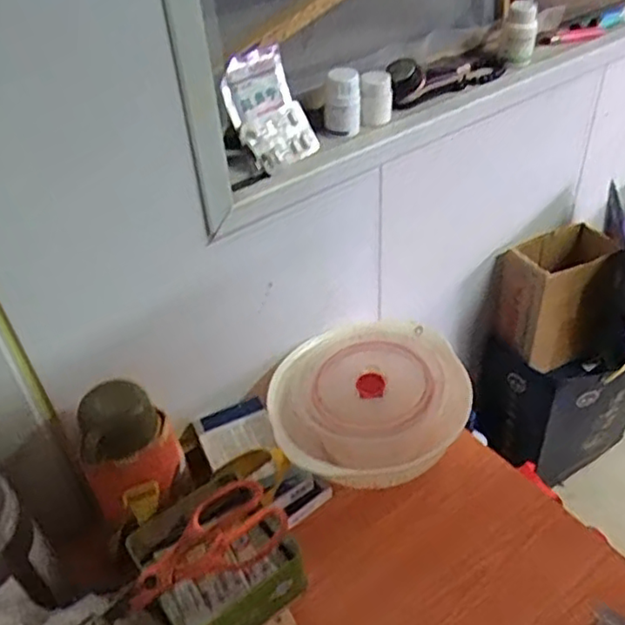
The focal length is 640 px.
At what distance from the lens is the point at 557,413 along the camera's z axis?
3.266ft

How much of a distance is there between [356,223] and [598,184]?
517 millimetres

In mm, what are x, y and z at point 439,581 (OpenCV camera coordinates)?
(123, 262, 622)

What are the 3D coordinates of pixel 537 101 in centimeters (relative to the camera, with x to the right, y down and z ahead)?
(29.1, -27.3, 82.9)

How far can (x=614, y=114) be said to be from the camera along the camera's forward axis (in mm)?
955

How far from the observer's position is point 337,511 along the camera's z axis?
2.280ft

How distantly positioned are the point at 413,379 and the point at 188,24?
404 mm

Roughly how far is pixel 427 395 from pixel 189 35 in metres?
0.41

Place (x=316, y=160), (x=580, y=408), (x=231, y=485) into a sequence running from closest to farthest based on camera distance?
(x=231, y=485)
(x=316, y=160)
(x=580, y=408)

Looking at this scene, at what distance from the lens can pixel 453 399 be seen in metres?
0.67

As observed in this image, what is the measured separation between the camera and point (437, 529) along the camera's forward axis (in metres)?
0.66

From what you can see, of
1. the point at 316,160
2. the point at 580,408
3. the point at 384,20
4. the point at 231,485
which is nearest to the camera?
the point at 231,485

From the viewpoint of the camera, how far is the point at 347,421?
665 millimetres

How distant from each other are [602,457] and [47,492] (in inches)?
39.48

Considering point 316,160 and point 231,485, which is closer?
point 231,485

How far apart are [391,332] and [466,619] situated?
317mm

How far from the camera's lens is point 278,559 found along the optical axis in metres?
0.58

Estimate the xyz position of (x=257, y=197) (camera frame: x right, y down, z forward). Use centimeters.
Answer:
(-5.3, -11.1, 61.6)

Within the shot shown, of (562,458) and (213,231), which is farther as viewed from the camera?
(562,458)

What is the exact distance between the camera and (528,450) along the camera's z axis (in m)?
1.06

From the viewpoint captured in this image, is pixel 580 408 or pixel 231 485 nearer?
pixel 231 485

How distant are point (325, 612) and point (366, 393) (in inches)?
8.54

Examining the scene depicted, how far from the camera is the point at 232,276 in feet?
2.11
